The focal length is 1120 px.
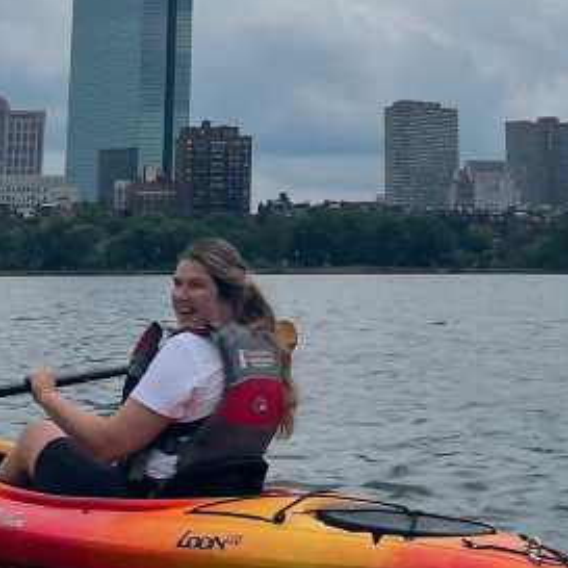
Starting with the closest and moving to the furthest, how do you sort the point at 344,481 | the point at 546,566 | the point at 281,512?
the point at 546,566 < the point at 281,512 < the point at 344,481

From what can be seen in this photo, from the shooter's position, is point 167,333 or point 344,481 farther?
point 344,481

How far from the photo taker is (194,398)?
615 centimetres

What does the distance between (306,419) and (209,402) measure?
8.47 m

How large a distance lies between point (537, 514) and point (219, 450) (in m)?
3.12

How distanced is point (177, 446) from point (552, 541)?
2696 millimetres

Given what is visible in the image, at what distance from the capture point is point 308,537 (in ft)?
19.2

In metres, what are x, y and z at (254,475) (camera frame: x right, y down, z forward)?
(-0.16, 1.10, 6.57)

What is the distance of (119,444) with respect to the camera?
6196mm

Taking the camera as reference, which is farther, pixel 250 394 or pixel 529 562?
pixel 250 394

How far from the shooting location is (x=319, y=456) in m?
11.5

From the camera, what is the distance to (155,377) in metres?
6.00

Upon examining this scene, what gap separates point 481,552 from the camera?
535cm

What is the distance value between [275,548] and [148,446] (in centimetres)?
111

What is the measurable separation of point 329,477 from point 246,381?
432 centimetres

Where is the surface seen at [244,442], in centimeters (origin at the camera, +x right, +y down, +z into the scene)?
(-22, 89, 640)

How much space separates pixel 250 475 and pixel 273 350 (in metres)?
0.79

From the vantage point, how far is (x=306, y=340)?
100ft

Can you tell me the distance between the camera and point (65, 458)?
6.93m

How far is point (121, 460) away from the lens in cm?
672

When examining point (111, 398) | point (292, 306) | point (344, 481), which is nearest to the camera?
point (344, 481)

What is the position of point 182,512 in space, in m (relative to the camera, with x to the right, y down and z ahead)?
(-0.56, 1.26, 6.33)

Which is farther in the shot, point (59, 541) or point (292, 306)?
point (292, 306)
